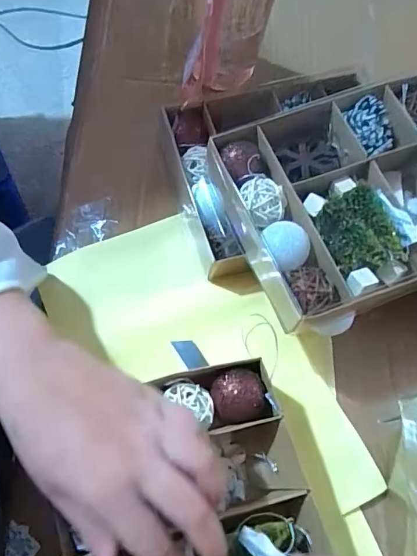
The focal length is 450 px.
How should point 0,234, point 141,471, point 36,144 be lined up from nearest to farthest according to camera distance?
1. point 141,471
2. point 0,234
3. point 36,144

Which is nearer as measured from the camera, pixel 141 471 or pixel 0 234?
pixel 141 471

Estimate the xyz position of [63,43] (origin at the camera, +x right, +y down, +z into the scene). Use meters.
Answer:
(-0.512, -0.813, 1.544)

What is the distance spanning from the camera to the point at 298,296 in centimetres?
32.7

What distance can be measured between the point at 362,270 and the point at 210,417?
157 millimetres

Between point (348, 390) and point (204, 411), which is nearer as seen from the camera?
point (204, 411)

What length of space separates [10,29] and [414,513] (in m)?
1.798

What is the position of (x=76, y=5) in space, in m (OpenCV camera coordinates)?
(-0.462, -0.934, 1.533)

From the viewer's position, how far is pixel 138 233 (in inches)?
16.27

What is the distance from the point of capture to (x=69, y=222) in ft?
1.335

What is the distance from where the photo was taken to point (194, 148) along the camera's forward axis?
0.418 metres

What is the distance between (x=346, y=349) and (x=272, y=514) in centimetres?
15.7

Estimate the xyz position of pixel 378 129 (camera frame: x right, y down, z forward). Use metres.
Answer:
(0.138, -0.122, 0.390)

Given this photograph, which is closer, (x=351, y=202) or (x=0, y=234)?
(x=0, y=234)

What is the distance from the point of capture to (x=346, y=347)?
0.394 m

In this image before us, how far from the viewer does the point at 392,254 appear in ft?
1.126

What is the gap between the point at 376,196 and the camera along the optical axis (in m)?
0.358

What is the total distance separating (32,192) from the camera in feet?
4.671

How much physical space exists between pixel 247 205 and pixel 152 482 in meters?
0.214

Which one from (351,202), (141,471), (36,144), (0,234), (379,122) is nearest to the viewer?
(141,471)

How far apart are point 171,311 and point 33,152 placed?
1182 millimetres

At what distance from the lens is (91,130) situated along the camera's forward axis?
1.703 feet

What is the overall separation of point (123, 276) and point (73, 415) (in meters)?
0.179
